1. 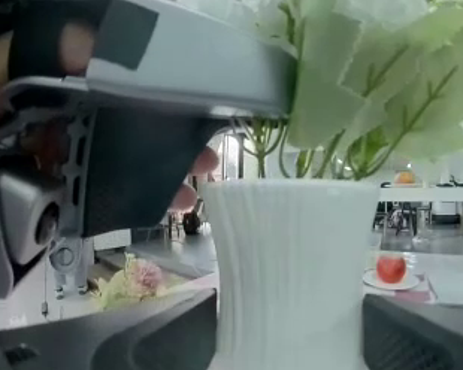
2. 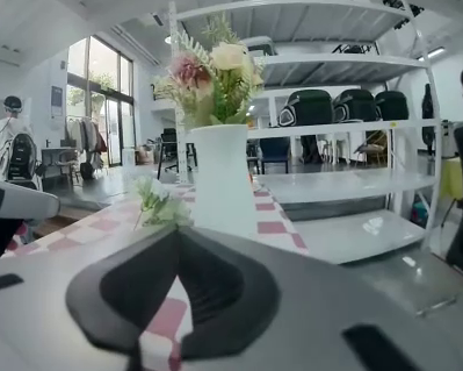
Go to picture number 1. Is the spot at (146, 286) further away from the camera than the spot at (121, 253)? Nope.
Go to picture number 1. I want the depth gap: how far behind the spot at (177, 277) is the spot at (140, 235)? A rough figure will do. ~1.3 m.
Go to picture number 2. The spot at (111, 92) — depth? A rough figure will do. ~4.0 m.
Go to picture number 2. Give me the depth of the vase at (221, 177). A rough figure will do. ~0.2 m.
